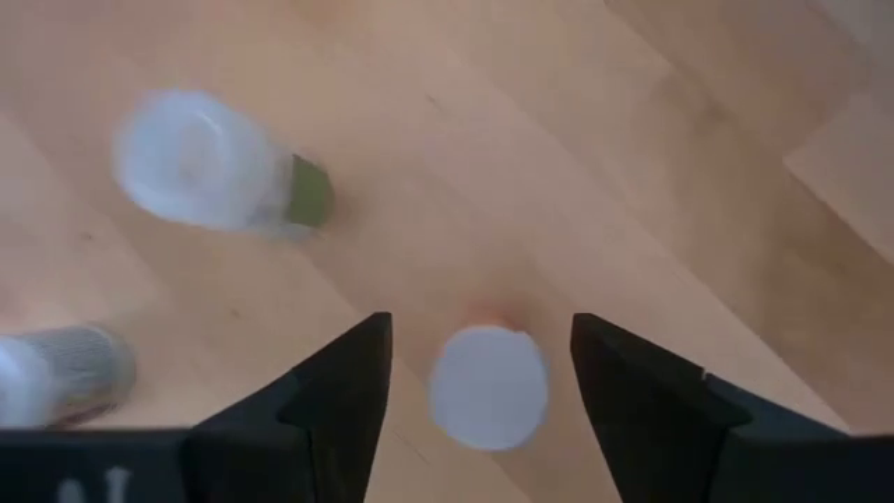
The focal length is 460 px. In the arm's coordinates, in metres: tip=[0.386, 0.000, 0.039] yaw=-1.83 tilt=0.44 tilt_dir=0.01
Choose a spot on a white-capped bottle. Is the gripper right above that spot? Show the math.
White-capped bottle: at (486, 387)
Spot straight below the gripper: (488, 329)
Error right in the image ≈ 0.001 m
Error up in the image ≈ -0.011 m
Image right, in the arm's axes = (cos(yaw), sin(yaw)) = (cos(-1.83), sin(-1.83)) = (-0.256, -0.967)
Image up, in the arm's axes = (-sin(yaw), cos(yaw)) = (0.967, -0.256)
Move = error right * image right + error up * image up = 0.001 * (-0.256, -0.967) + (-0.011) * (0.967, -0.256) = (-0.011, 0.002) m
Goal = tip + move = (0.386, 0.000) + (-0.011, 0.002) = (0.375, 0.002) m
Length of the move = sqrt((-0.011)^2 + 0.002^2) = 0.011 m
Lined up (within 0.02 m)? 0.011 < 0.02, so yes
